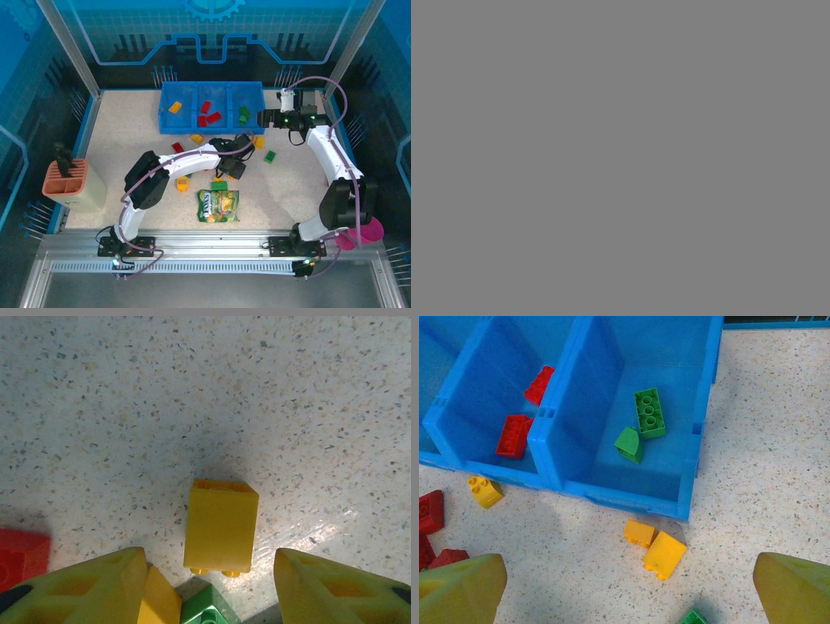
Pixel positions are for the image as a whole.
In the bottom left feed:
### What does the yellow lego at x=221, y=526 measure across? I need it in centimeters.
3 centimeters

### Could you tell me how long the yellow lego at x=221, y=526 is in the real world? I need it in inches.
2 inches

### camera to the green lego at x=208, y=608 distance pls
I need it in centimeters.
13 centimeters

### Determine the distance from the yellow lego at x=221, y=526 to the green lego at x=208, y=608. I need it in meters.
0.05 meters

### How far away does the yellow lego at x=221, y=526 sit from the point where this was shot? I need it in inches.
4 inches

